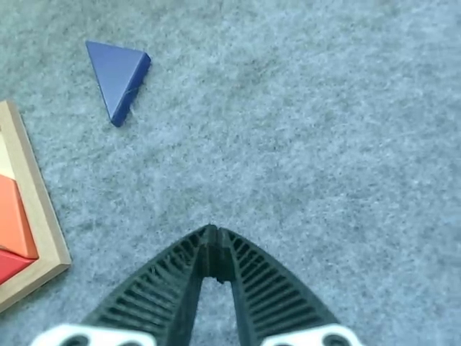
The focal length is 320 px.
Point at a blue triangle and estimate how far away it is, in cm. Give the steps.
Location: (120, 68)
Edge pixels: (99, 85), (148, 69)
Apparent size = √((148 - 99)² + (85 - 69)²) = 52 px
Real size ≈ 3.0 cm
Distance = focal length · real size / apparent size = 320 · 3.0 / 52 = 18.5 cm
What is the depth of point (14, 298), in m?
0.165
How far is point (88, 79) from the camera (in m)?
0.209
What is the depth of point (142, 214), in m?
0.169
